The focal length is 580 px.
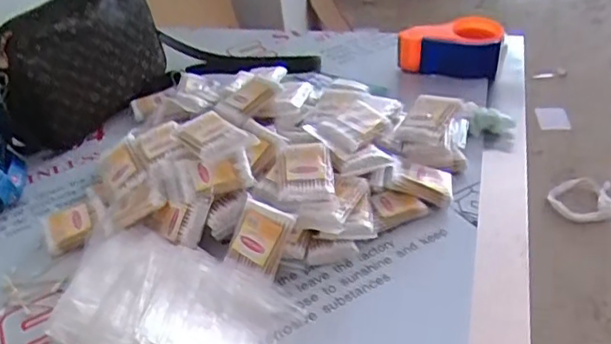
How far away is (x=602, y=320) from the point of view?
107.0cm

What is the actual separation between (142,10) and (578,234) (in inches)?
39.14

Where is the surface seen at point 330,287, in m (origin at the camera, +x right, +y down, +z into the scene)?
(0.025, 0.115, 0.583)

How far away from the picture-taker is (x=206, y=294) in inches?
21.43

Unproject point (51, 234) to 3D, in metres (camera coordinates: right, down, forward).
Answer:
(-0.286, 0.070, 0.656)

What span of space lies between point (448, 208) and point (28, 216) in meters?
0.509

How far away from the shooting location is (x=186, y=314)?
52.6cm

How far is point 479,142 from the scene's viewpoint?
75.5cm

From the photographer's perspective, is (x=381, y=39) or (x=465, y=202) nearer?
(x=465, y=202)

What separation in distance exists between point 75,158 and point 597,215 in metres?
1.079

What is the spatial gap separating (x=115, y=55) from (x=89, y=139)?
0.426 ft

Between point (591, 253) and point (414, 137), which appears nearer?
point (414, 137)

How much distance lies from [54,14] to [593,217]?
1.140 m

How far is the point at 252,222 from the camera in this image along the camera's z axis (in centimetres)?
58.1

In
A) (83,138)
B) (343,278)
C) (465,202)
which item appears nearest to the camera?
(343,278)

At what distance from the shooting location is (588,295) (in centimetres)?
108.8

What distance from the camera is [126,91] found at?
882 mm

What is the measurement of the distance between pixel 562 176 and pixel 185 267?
121.2cm

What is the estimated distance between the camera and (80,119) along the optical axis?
0.836 m

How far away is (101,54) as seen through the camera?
839 millimetres

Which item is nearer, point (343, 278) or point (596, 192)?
point (343, 278)

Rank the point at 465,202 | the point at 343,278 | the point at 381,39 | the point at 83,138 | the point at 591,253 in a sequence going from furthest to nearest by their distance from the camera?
the point at 591,253, the point at 381,39, the point at 83,138, the point at 465,202, the point at 343,278

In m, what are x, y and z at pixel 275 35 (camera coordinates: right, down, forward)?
(-0.057, -0.260, 1.109)
